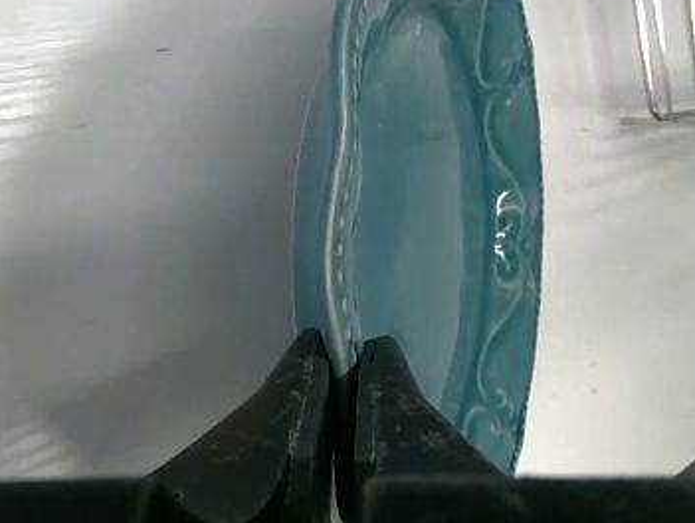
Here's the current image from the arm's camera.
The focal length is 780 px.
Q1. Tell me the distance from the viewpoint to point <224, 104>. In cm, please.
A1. about 22.6 centimeters

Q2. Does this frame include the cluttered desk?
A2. no

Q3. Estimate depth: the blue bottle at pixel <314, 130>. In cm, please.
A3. blue bottle not visible

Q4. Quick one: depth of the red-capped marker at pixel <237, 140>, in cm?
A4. not found

